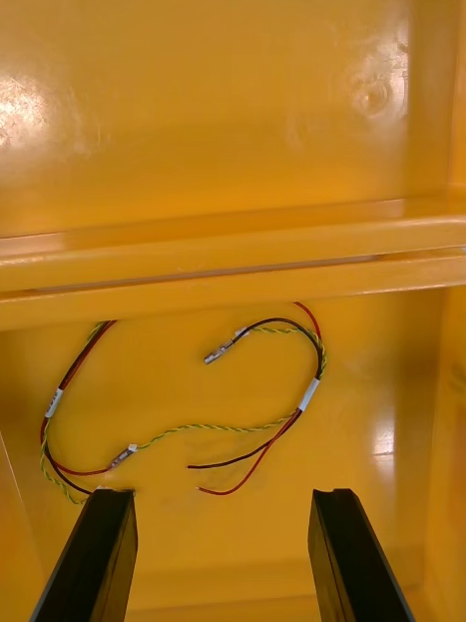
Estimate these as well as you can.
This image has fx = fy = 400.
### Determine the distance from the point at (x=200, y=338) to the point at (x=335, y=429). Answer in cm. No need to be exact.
12 cm.

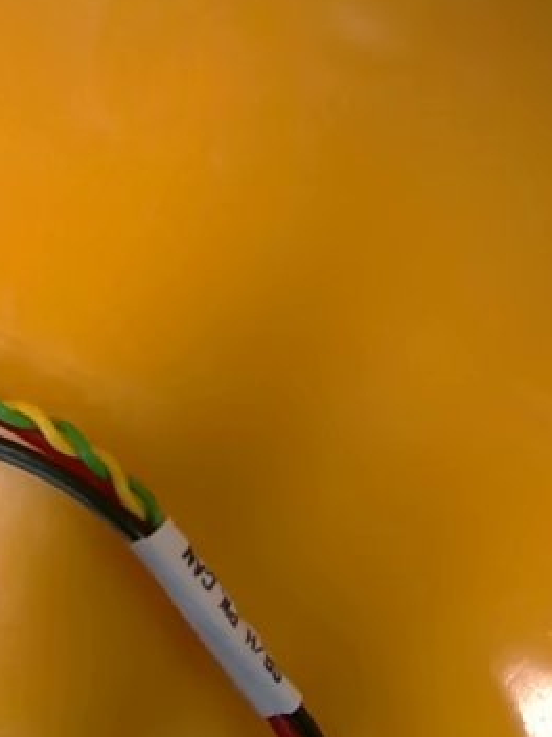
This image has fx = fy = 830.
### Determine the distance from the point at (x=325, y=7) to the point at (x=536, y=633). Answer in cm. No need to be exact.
6 cm.

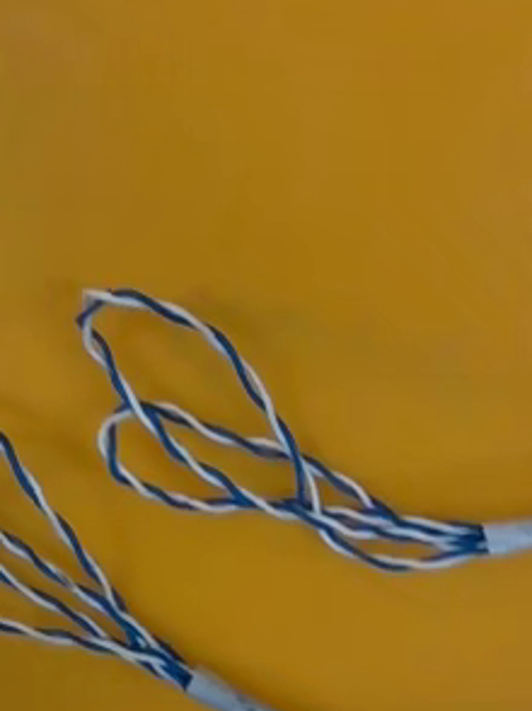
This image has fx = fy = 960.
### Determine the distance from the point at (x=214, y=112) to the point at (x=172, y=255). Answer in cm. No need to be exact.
2 cm.

